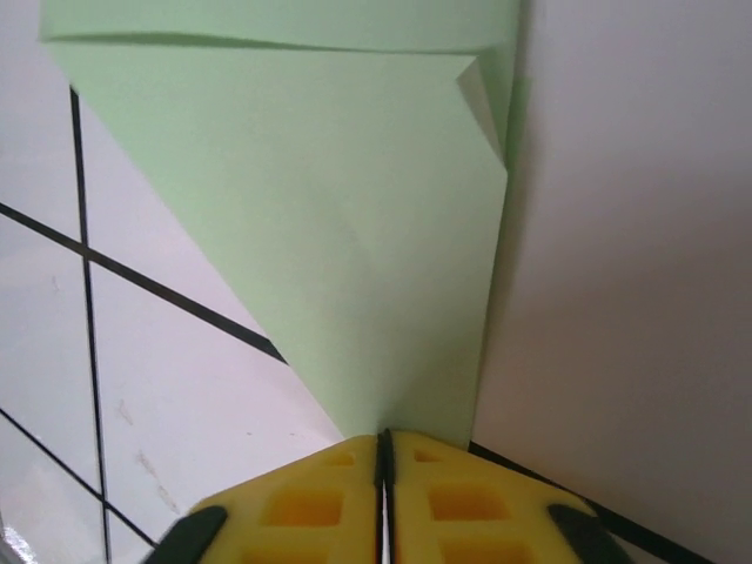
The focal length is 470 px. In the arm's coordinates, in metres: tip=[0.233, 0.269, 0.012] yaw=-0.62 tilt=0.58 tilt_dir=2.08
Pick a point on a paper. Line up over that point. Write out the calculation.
Paper: pixel (353, 235)
Going straight down, the gripper lands at: (390, 453)
Offset right in the image ≈ -0.003 m
Offset up in the image ≈ 0.045 m
Image right, in the arm's axes = (cos(yaw), sin(yaw)) = (cos(-0.62), sin(-0.62)) = (0.814, -0.581)
Image up, in the arm's axes = (-sin(yaw), cos(yaw)) = (0.581, 0.814)
Move = offset right × image right + offset up × image up = -0.003 × (0.814, -0.581) + 0.045 × (0.581, 0.814) = (0.024, 0.038) m
Goal = tip + move = (0.233, 0.269) + (0.024, 0.038) = (0.257, 0.307) m
Length of the move = √(0.024² + 0.038²) = 0.045 m
Lined up before moving (within 0.02 m)? 0.045 ≥ 0.02, so no
